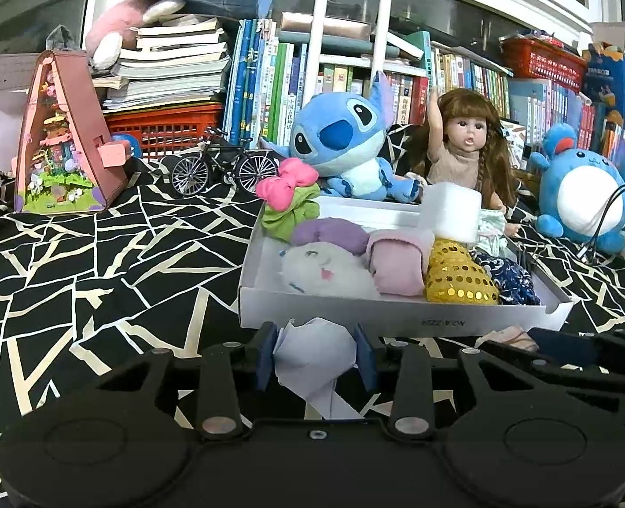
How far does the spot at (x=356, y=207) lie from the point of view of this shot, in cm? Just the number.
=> 43.1
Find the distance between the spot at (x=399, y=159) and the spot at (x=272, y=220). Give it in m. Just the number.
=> 0.340
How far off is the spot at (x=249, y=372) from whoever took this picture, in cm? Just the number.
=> 9.3
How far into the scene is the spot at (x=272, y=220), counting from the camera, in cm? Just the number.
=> 34.7
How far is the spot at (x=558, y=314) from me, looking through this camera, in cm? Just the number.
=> 24.2
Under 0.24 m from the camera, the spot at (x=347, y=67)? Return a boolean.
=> false
